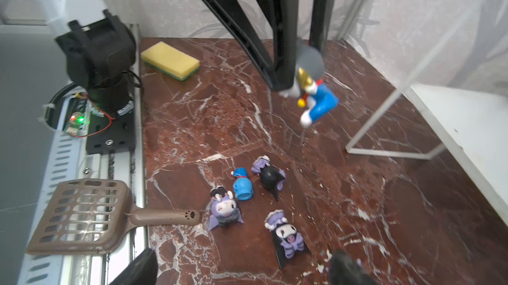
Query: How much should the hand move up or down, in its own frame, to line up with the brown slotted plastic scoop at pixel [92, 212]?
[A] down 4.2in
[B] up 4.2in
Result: [A] down 4.2in
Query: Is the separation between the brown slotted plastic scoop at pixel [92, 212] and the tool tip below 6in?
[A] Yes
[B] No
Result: [B] No
